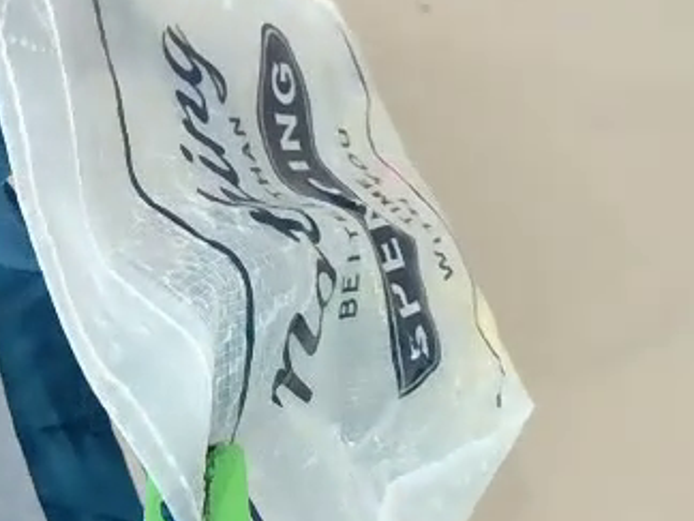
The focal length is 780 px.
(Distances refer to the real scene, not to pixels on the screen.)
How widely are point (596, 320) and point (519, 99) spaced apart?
5.45 inches

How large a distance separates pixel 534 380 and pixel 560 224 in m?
0.095

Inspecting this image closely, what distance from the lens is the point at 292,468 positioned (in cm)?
17.5

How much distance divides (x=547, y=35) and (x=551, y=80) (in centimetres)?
2.7

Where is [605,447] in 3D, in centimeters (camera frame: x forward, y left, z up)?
(46.6, -16.6, -11.4)

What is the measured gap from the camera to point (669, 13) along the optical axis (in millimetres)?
438

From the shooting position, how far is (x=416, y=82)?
0.447m

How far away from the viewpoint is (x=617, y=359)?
0.461 metres

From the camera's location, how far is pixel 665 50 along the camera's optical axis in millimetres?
441

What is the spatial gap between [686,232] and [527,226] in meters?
0.103

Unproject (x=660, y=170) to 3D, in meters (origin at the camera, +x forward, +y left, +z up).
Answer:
(0.448, -0.193, 0.056)

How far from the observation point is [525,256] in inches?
17.95

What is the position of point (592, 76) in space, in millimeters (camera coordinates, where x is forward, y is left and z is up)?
(443, -149, 110)

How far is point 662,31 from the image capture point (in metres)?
0.439

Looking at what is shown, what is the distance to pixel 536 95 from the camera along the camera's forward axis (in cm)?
44.6

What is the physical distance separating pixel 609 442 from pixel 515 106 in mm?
214

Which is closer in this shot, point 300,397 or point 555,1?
point 300,397

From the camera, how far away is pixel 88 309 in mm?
111

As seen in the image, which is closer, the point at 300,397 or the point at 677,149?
the point at 300,397

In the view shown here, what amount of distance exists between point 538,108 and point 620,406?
0.615ft
